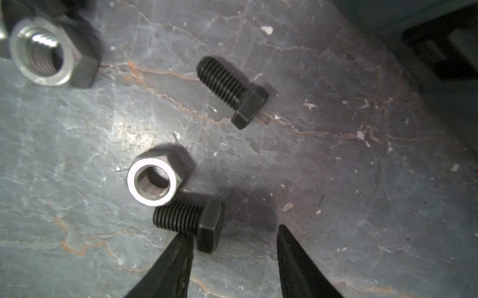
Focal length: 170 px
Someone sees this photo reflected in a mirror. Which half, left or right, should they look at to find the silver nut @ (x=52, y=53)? Right
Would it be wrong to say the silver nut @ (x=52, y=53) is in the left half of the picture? No
